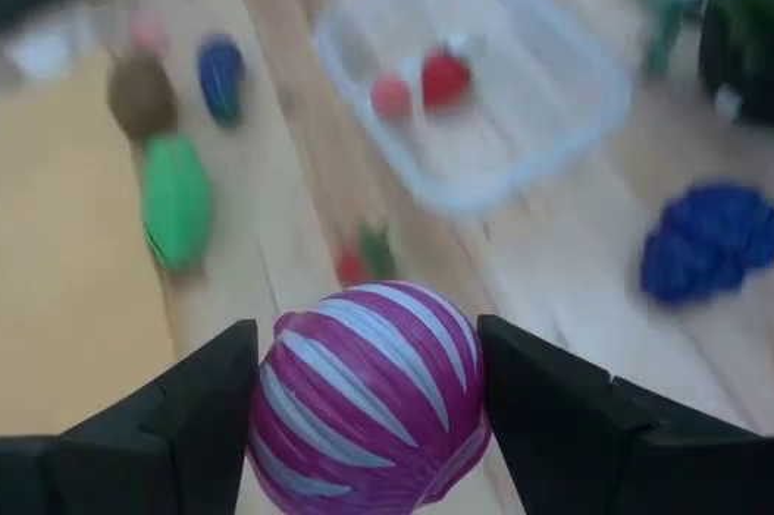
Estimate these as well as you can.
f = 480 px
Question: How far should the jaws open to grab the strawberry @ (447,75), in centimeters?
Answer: About 3.1 cm

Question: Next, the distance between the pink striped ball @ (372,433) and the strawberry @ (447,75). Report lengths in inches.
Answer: About 10.8 in

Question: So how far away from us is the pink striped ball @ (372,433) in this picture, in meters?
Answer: About 0.079 m

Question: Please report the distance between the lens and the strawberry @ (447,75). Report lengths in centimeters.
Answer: About 30.3 cm

